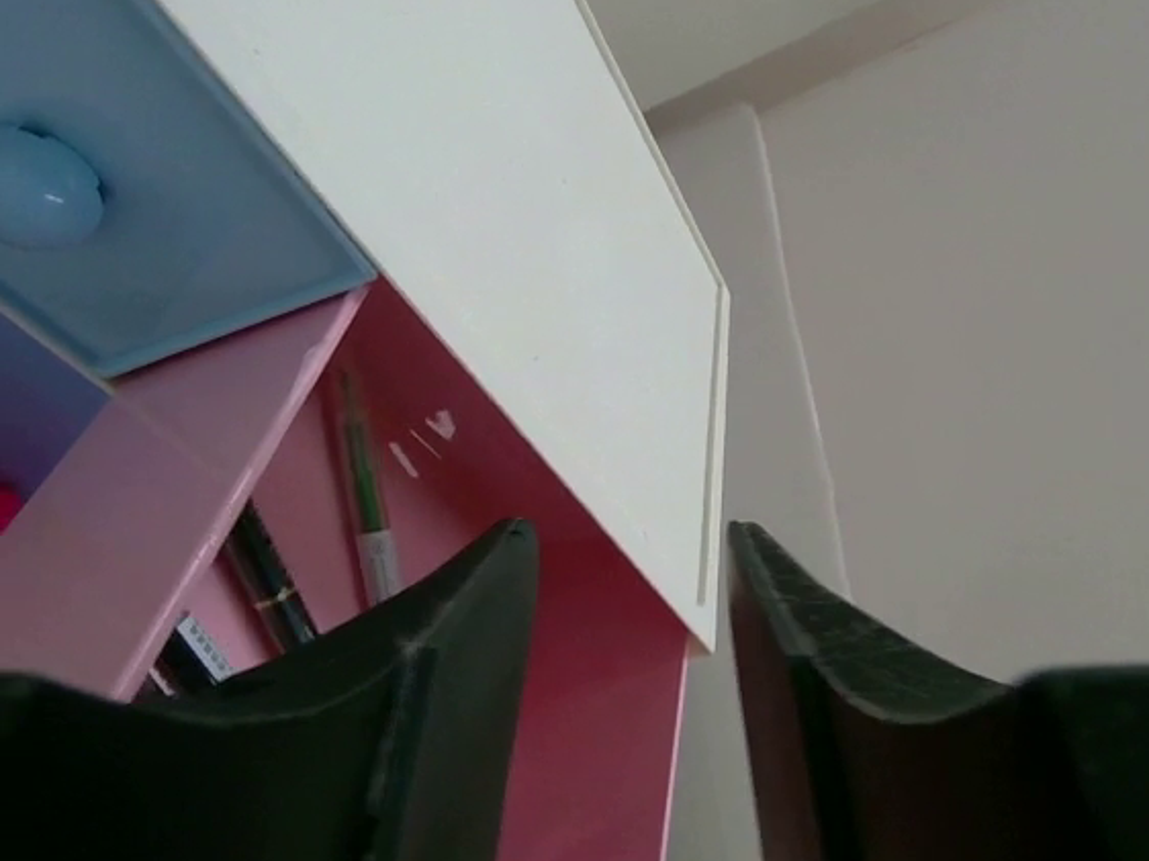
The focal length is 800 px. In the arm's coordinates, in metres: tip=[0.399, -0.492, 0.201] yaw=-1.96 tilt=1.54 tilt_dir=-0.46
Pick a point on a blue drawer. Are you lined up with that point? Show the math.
Blue drawer: pixel (215, 242)
Spot straight below the gripper: (267, 615)
Gap right in the picture ≈ -0.065 m
Gap up in the picture ≈ 0.037 m
Picture right, in the arm's axes = (cos(yaw), sin(yaw)) = (cos(-1.96), sin(-1.96)) = (-0.379, -0.925)
Picture up, in the arm's axes = (-sin(yaw), cos(yaw)) = (0.925, -0.379)
Move = gap right × picture right + gap up × picture up = -0.065 × (-0.379, -0.925) + 0.037 × (0.925, -0.379) = (0.059, 0.046) m
Goal = tip + move = (0.399, -0.492) + (0.059, 0.046) = (0.458, -0.446) m
Distance to move = √(0.059² + 0.046²) = 0.075 m
Lined up (within 0.02 m)? 0.075 ≥ 0.02, so no
